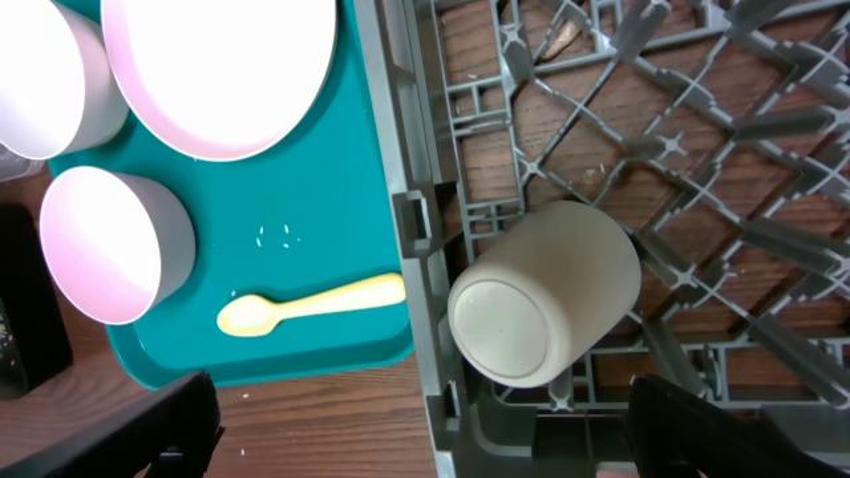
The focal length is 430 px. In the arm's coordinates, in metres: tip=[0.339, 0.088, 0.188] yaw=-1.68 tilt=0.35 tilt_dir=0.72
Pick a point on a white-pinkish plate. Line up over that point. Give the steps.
White-pinkish plate: at (219, 61)
Where the gripper would land: (477, 282)
Offset right in the picture ≈ -0.205 m
Offset up in the picture ≈ 0.116 m
Picture right, in the arm's axes = (cos(yaw), sin(yaw)) = (cos(-1.68), sin(-1.68)) = (-0.109, -0.994)
Picture up, in the arm's axes = (-sin(yaw), cos(yaw)) = (0.994, -0.109)
Move = offset right * picture right + offset up * picture up = -0.205 * (-0.109, -0.994) + 0.116 * (0.994, -0.109) = (0.138, 0.191) m
New position = tip + move = (0.339, 0.088) + (0.138, 0.191) = (0.477, 0.279) m
Length of the move = sqrt(0.138^2 + 0.191^2) = 0.236 m
Already lined up (within 0.02 m)? 0.236 >= 0.02, so no
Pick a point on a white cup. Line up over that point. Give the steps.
White cup: at (547, 290)
Where the gripper would land: (477, 282)
Offset right in the picture ≈ 0.027 m
Offset up in the picture ≈ 0.001 m
Picture right, in the arm's axes = (cos(yaw), sin(yaw)) = (cos(-1.68), sin(-1.68)) = (-0.109, -0.994)
Picture up, in the arm's axes = (-sin(yaw), cos(yaw)) = (0.994, -0.109)
Move = offset right * picture right + offset up * picture up = 0.027 * (-0.109, -0.994) + 0.001 * (0.994, -0.109) = (-0.002, -0.027) m
New position = tip + move = (0.339, 0.088) + (-0.002, -0.027) = (0.337, 0.061) m
Length of the move = sqrt((-0.002)^2 + (-0.027)^2) = 0.027 m
Already lined up (within 0.02 m)? 0.027 >= 0.02, so no
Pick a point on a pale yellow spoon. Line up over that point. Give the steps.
Pale yellow spoon: at (253, 314)
Where the gripper would land: (477, 282)
Offset right in the picture ≈ -0.186 m
Offset up in the picture ≈ -0.070 m
Picture right, in the arm's axes = (cos(yaw), sin(yaw)) = (cos(-1.68), sin(-1.68)) = (-0.109, -0.994)
Picture up, in the arm's axes = (-sin(yaw), cos(yaw)) = (0.994, -0.109)
Move = offset right * picture right + offset up * picture up = -0.186 * (-0.109, -0.994) + (-0.070) * (0.994, -0.109) = (-0.049, 0.193) m
New position = tip + move = (0.339, 0.088) + (-0.049, 0.193) = (0.290, 0.281) m
Length of the move = sqrt((-0.049)^2 + 0.193^2) = 0.199 m
Already lined up (within 0.02 m)? 0.199 >= 0.02, so no
